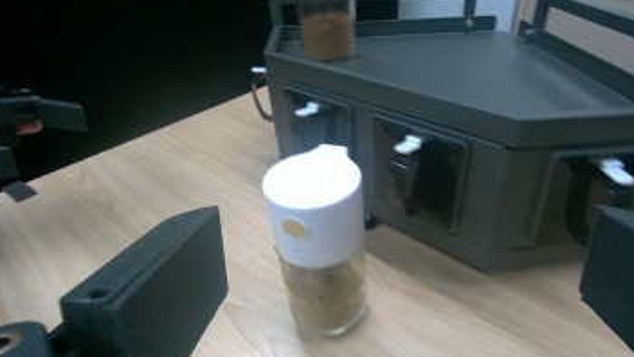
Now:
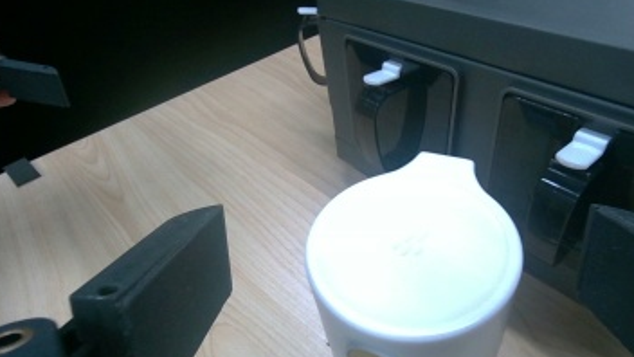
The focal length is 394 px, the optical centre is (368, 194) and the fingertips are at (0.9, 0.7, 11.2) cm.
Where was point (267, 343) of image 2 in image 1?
[233, 287]
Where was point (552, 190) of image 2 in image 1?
[396, 167]
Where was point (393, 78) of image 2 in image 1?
[314, 112]
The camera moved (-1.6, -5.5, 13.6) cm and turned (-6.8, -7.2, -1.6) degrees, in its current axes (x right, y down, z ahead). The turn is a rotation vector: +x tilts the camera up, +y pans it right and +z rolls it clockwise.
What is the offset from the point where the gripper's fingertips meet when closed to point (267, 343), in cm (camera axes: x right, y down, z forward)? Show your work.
Match in image 1: (233, 287)
Lens distortion: small
Corrected for the turn = (233, 287) rotated by (6.8, 7.2, 1.6) degrees = (287, 234)
Parallax in y = 234 − 343 = -109 px
Pixels from centre = 234 − 194 = 40 px
Depth = (focal length × move down − pixels from centre × move ahead) ÷ parallax = (394 × (-5.5) − 40 × 13.6) ÷ (-109) = (-2167 − 544) ÷ (-109) = -2711 ÷ (-109) = 24.9 cm
Right of the camera = (x − centre x) × depth ÷ focal length = (267 − 368) × 24.9 ÷ 394 = -6.4 cm
Down from the camera = (y − centre y) × depth ÷ focal length = (343 − 194) × 24.9 ÷ 394 = 9.4 cm
Offset = (right, down, depth) − fingertips = (-6.4, 9.4, 24.9) − (0.9, 0.7, 11.2) = (-7.3, 8.7, 13.7) cm
Would the fingertips close on that exact spot? no
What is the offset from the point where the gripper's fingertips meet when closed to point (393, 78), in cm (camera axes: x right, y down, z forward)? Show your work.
Match in image 1: (314, 112)
Lens distortion: small
Corrected for the turn = (314, 112) rotated by (6.8, 7.2, 1.6) degrees = (366, 62)
Parallax in x = 366 − 393 = -27 px
Pixels from centre = 366 − 368 = -2 px
Depth = (focal length × move right − pixels from centre × move ahead) ÷ parallax = (394 × (-1.6) − (-2) × 13.6) ÷ (-27) = (-630.4 − (-27.2)) ÷ (-27) = -603.2 ÷ (-27) = 22.3 cm
Right of the camera = (x − centre x) × depth ÷ focal length = (393 − 368) × 22.3 ÷ 394 = 1.4 cm
Down from the camera = (y − centre y) × depth ÷ focal length = (78 − 194) × 22.3 ÷ 394 = -6.6 cm
Offset = (right, down, depth) − fingertips = (1.4, -6.6, 22.3) − (0.9, 0.7, 11.2) = (0.5, -7.3, 11.1) cm
Would the fingertips close on that exact spot? no
